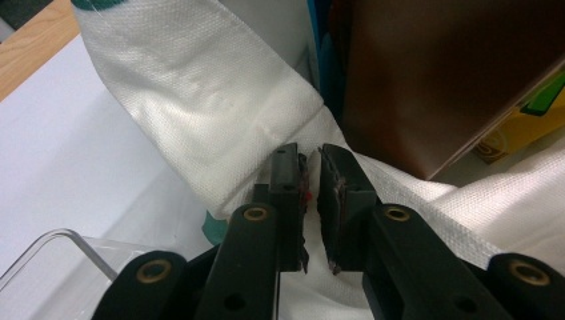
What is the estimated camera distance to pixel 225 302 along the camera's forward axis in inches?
1.90

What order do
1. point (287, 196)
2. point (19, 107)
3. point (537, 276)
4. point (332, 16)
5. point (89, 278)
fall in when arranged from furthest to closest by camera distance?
point (19, 107) > point (89, 278) > point (332, 16) > point (287, 196) > point (537, 276)

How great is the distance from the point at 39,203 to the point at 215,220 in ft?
0.441

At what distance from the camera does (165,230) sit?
179 mm

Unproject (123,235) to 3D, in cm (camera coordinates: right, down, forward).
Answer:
(-10.0, 4.7, 18.1)

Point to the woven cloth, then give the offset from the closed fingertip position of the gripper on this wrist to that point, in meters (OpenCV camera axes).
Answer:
(220,126), offset (-0.035, -0.016, 0.005)

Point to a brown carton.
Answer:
[440, 80]

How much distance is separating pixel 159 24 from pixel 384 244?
9.2 centimetres

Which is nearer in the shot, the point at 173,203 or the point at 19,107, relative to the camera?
the point at 173,203

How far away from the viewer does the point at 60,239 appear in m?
0.184

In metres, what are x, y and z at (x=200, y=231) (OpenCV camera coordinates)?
(-0.050, 0.043, 0.176)

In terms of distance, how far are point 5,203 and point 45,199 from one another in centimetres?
2.9

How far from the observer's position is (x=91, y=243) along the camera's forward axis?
0.181 m

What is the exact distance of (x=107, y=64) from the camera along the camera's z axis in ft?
0.325

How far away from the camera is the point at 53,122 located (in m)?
0.216

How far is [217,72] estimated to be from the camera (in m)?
0.108

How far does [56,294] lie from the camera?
0.566 ft

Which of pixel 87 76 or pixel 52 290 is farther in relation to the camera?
pixel 87 76

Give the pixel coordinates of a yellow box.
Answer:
[525,126]
